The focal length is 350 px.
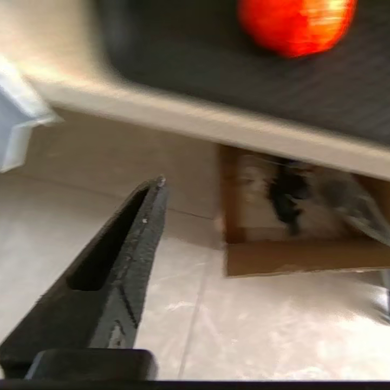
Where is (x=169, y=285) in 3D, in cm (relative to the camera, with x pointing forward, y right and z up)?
(107.4, -7.0, -26.9)

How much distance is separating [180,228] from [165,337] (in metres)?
0.316

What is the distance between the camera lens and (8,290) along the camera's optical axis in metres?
1.101

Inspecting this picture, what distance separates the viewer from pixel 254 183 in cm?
114.4

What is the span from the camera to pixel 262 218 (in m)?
1.115

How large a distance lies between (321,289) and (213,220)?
40.0 cm

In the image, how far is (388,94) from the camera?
0.285m

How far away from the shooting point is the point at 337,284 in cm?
105.2

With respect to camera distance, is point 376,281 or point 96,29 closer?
point 96,29

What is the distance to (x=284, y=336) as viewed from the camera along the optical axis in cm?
102.0

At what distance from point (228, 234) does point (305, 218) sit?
0.257 m

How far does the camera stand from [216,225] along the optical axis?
1.113 meters

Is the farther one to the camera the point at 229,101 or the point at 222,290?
the point at 222,290

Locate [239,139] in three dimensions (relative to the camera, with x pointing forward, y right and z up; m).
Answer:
(0.306, 0.039, 0.049)

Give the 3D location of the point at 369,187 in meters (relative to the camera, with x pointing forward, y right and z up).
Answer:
(0.905, 0.478, 0.020)

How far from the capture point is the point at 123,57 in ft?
1.024

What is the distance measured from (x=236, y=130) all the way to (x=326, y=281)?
0.905 metres

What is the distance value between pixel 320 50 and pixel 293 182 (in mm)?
877

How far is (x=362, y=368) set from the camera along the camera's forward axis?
985mm

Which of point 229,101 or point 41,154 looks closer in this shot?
point 229,101

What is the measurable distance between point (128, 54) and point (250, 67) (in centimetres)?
10.4
